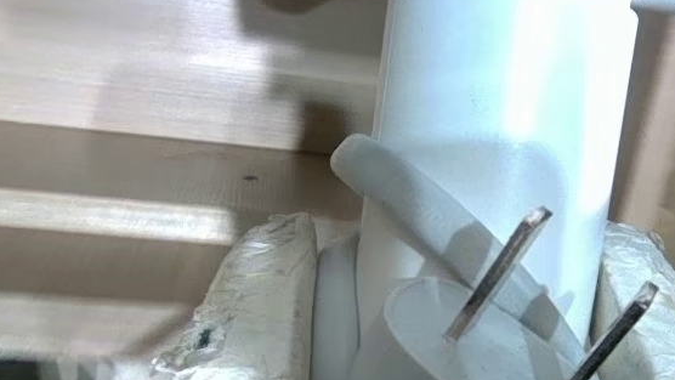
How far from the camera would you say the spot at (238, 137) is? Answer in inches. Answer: 18.1 inches
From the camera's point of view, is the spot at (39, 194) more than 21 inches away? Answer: Nope
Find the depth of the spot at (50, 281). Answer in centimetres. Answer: 32.4 centimetres
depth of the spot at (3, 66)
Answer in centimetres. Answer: 44.3 centimetres
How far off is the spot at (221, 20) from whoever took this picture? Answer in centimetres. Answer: 44.3 centimetres
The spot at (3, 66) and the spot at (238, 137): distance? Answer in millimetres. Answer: 130 millimetres
